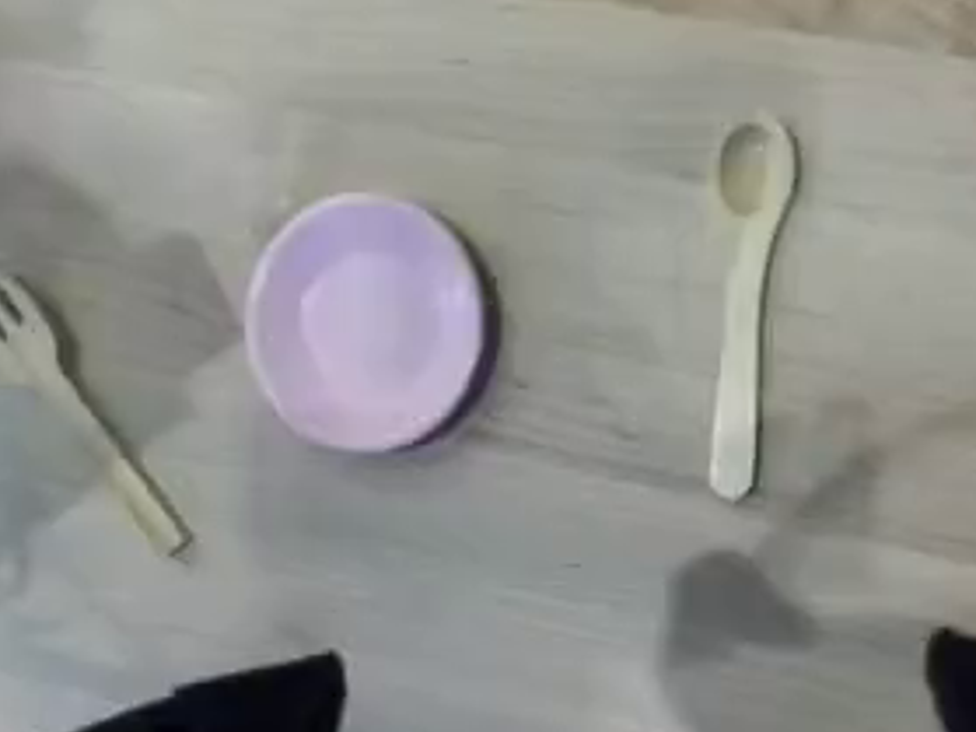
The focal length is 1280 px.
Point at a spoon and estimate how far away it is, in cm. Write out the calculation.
Position in the image: (760, 169)
Edge pixels: (751, 492), (760, 118)
Apparent size = √((760 − 751)² + (492 − 118)²) = 374 px
Real size ≈ 10.8 cm
Distance = focal length × real size ÷ apparent size = 1280 × 10.8 ÷ 374 = 37.0 cm
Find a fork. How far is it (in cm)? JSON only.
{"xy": [5, 327], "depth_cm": 44.0}
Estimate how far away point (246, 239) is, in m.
0.414
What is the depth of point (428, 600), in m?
0.410
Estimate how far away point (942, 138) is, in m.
0.358
